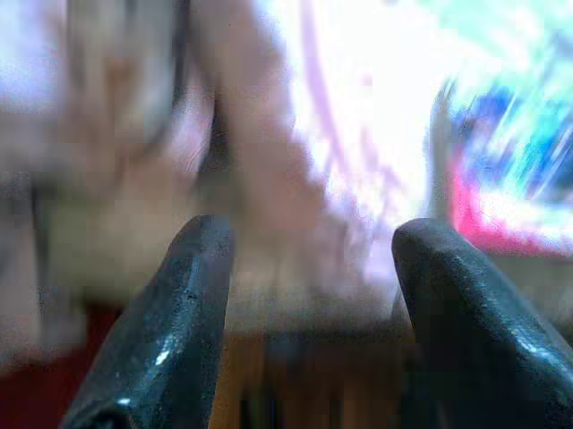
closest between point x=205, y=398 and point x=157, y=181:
Point x=205, y=398
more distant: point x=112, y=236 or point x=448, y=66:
Point x=448, y=66
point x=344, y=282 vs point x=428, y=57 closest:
Point x=344, y=282
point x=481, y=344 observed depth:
60 mm
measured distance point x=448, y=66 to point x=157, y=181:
297 mm
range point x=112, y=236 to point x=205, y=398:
254 mm
